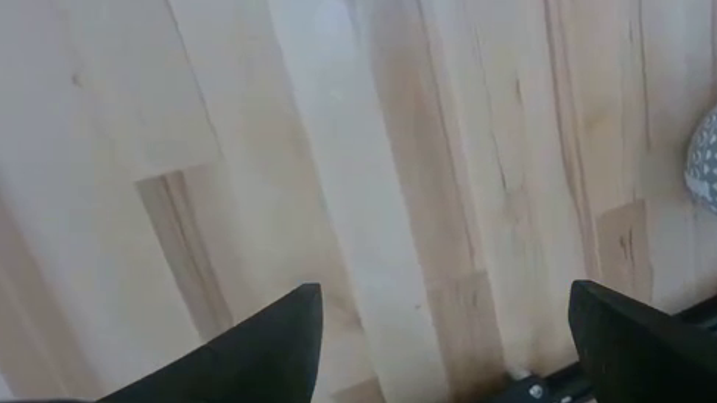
Estimate the camera's range to the spot at pixel [672, 31]. In cm, please.
30.3

As seen in the photo, which lies farther from the camera: the spot at pixel [471, 109] or the spot at pixel [180, 87]?
spot at pixel [471, 109]

Checking: how far is the spot at pixel [666, 221] from my camera right now (cm)?
33.4

